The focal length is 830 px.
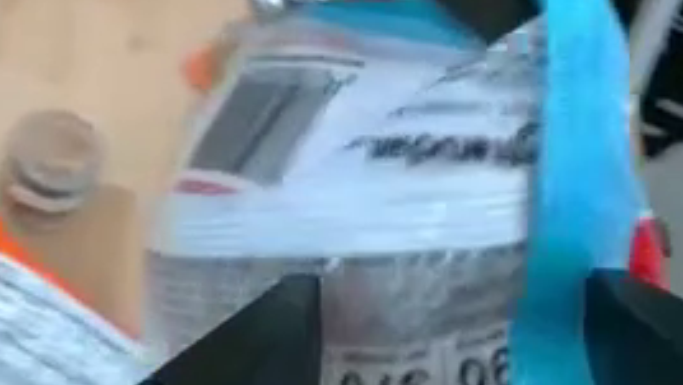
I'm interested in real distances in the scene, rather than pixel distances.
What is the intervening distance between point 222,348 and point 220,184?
0.04 metres

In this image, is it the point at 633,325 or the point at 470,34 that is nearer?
the point at 633,325

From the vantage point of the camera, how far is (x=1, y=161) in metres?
0.41

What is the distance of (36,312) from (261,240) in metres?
0.28

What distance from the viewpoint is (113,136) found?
0.45m

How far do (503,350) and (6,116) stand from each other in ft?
1.23

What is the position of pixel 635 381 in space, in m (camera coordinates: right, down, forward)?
(0.032, 0.020, 0.090)

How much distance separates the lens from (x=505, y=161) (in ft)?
0.35

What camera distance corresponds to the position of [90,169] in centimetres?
37.7

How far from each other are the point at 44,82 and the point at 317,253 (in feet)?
1.21

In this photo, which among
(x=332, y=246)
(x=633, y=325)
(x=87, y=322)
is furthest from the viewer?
(x=87, y=322)

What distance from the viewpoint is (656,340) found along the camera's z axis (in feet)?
0.28

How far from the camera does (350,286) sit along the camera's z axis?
11.0 centimetres

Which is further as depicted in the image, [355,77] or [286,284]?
[355,77]

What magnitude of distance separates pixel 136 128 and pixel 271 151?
0.35 m

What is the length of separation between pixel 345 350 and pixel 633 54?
623 millimetres

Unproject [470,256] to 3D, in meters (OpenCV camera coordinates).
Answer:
(0.016, 0.008, 0.105)

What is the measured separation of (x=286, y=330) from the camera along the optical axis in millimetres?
88

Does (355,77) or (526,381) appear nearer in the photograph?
(526,381)

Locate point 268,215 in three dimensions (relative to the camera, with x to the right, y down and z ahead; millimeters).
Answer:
(-10, 3, 118)

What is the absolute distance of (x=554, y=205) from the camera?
103mm

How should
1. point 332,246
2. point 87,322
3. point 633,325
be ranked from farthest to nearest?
point 87,322 → point 332,246 → point 633,325

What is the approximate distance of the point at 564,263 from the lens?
104 mm
